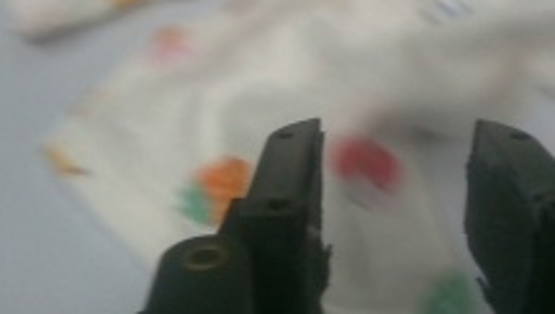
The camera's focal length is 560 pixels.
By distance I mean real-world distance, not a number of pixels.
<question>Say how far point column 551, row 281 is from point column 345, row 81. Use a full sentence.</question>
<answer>The distance separating point column 551, row 281 and point column 345, row 81 is roughly 5.1 in.</answer>
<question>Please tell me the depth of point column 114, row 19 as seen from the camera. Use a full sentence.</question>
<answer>The distance from the camera to point column 114, row 19 is 8.9 in.</answer>
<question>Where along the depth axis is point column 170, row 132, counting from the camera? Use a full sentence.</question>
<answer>Point column 170, row 132 has a depth from the camera of 7.7 in.</answer>
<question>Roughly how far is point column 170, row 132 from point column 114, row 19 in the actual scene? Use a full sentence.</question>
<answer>Point column 114, row 19 lies at a distance from point column 170, row 132 of about 2.4 in.</answer>
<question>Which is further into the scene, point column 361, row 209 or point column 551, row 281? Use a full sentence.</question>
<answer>Comparing point column 361, row 209 with point column 551, row 281, the object at greater depth is point column 361, row 209.</answer>
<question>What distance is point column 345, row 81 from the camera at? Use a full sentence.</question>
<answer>Point column 345, row 81 appears at a camera distance of 7.6 in.</answer>
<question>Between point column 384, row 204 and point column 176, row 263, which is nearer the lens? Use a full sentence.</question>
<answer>Measured from the camera, the closer of point column 176, row 263 and point column 384, row 204 is point column 176, row 263.</answer>
